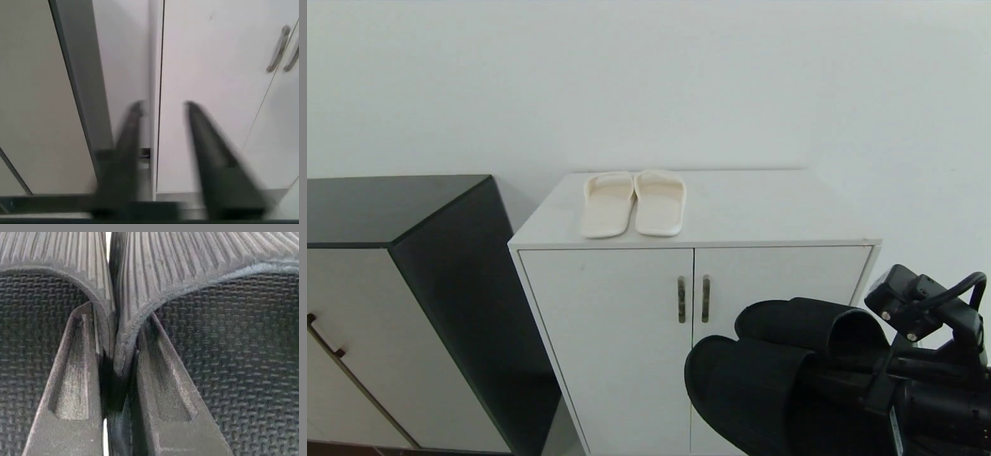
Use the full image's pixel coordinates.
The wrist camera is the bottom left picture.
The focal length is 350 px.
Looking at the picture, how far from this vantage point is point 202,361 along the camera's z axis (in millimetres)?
125

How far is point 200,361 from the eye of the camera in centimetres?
12.4

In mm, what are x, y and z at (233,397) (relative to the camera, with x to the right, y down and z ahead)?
(27, 17, 122)

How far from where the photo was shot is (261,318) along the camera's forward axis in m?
0.134

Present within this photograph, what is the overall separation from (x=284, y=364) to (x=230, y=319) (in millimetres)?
24

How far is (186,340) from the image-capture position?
12.5cm

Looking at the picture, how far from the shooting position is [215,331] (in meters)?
0.129

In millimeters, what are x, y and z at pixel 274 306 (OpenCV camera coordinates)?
(44, -14, 135)

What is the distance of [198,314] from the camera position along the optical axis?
5.06 inches

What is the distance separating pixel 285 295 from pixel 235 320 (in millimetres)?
21

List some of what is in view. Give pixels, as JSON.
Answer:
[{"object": "black slippers", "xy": [3, 279]}]

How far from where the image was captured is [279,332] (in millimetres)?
134

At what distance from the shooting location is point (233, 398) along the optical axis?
0.400 ft
